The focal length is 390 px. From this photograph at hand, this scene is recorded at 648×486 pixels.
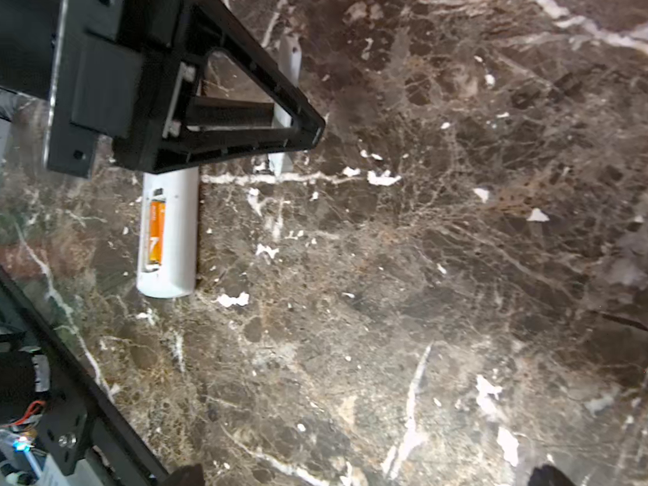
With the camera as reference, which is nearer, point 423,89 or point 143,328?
point 423,89

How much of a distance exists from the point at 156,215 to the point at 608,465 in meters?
0.31

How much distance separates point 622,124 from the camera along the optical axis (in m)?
0.16

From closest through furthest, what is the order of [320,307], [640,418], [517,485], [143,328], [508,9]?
[640,418] < [517,485] < [508,9] < [320,307] < [143,328]

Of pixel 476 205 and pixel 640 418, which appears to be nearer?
pixel 640 418

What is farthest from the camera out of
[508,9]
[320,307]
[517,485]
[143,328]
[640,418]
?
[143,328]

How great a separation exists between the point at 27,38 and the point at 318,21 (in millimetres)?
176

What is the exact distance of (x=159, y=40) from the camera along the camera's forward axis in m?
0.14

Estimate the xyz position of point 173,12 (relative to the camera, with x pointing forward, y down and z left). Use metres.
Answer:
(0.133, -0.067, 0.046)

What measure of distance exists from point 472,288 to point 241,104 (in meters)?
0.14

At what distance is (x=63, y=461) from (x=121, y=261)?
18.1 cm

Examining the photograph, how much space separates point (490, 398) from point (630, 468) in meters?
0.06

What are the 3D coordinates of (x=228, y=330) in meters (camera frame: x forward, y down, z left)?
(0.284, 0.059, 0.065)

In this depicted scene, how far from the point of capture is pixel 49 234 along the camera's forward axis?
0.46m

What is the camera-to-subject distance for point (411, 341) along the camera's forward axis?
20.2 cm

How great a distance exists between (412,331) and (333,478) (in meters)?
0.09

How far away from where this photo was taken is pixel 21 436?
42.8cm

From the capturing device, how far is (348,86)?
0.807 ft

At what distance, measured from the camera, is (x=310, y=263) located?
9.75 inches

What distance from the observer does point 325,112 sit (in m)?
0.26

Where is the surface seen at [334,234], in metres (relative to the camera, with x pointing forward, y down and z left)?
(0.239, -0.004, -0.008)

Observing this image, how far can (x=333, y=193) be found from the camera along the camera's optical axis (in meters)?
0.24

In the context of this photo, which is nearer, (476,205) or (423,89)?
(476,205)
